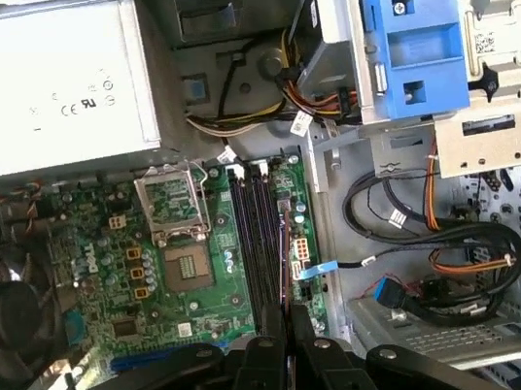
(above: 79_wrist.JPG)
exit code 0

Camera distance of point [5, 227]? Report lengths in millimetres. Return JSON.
{"answer_mm": 281}
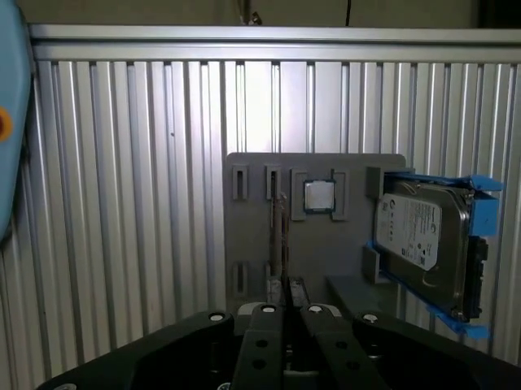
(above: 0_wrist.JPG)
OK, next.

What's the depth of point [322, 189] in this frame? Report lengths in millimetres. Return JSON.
{"answer_mm": 350}
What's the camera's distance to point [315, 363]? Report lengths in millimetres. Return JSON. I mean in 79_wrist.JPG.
{"answer_mm": 102}
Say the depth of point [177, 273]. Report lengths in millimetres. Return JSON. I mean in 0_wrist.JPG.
{"answer_mm": 375}
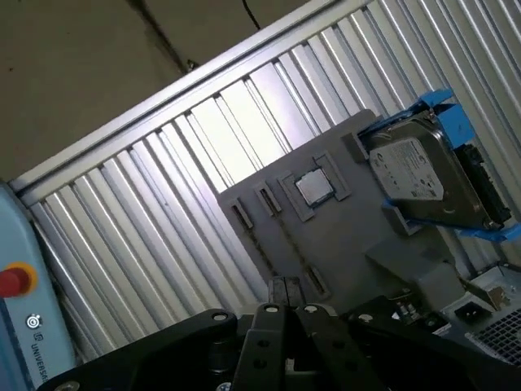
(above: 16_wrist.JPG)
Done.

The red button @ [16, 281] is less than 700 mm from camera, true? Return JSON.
{"answer": true}
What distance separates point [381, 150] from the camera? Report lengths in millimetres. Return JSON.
{"answer_mm": 313}
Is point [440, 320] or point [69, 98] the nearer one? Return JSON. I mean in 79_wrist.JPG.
{"answer": "point [69, 98]"}
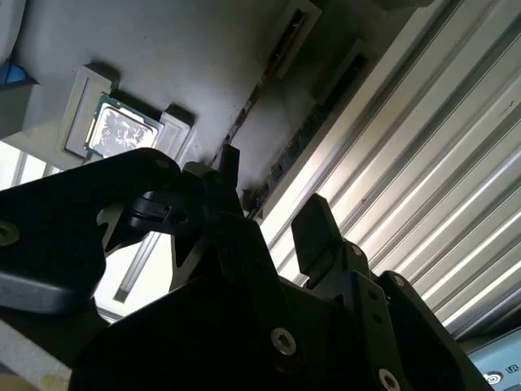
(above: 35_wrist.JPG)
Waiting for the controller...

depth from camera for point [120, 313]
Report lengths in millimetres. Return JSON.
{"answer_mm": 275}
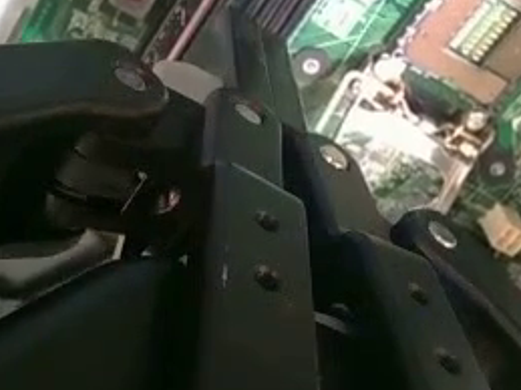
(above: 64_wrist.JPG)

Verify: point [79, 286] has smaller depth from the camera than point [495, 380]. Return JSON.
{"answer": true}
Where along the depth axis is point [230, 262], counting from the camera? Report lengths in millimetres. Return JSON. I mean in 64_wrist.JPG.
{"answer_mm": 83}
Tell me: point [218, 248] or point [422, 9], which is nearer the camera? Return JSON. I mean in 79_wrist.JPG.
{"answer": "point [422, 9]"}
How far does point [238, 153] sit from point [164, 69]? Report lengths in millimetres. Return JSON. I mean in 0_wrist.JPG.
{"answer_mm": 120}
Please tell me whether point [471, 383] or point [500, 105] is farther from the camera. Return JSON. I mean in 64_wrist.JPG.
{"answer": "point [500, 105]"}
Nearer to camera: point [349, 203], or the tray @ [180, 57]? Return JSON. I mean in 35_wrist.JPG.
{"answer": "tray @ [180, 57]"}
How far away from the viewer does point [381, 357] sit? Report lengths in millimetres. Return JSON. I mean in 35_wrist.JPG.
{"answer_mm": 70}
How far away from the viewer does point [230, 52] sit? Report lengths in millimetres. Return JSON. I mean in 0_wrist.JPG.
{"answer_mm": 345}
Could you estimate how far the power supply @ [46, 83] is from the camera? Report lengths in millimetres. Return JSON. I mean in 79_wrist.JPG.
{"answer_mm": 197}
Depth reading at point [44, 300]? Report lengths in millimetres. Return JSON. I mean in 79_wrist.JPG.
{"answer_mm": 279}
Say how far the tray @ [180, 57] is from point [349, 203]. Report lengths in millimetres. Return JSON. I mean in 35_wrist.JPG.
{"answer_mm": 144}
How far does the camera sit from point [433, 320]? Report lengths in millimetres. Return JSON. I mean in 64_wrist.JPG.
{"answer_mm": 92}
